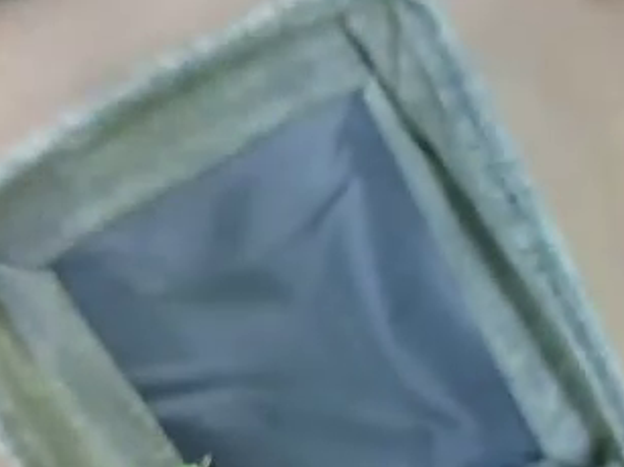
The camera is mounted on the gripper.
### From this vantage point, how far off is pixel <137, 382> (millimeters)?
From the viewpoint of this photo, pixel <137, 382> is 332 mm away.

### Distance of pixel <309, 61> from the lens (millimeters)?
From the viewpoint of this photo, pixel <309, 61> is 316 mm away.

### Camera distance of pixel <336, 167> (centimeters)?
Measured from the camera, pixel <336, 167> is 32.8 cm away.

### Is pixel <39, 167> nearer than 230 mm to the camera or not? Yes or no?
no

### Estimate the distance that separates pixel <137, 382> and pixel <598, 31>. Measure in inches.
Measured in 3D, the distance from pixel <137, 382> to pixel <598, 31> is 10.9 in.

